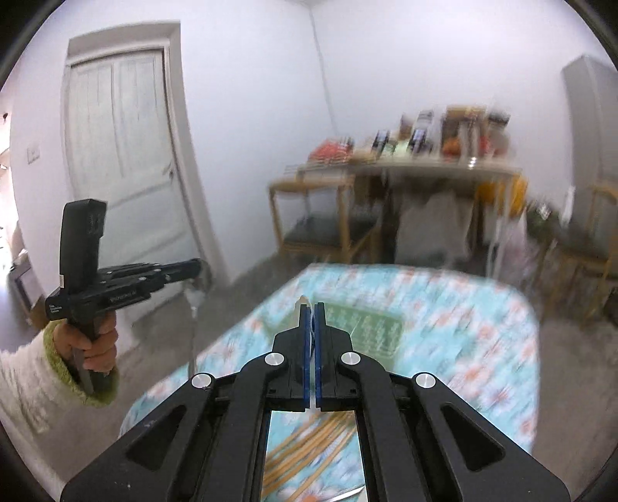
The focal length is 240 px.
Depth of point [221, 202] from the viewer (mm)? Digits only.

1528

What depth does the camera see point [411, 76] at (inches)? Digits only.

62.8

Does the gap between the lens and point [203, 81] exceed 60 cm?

yep

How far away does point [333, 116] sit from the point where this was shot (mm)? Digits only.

2283

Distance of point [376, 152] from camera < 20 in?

nope

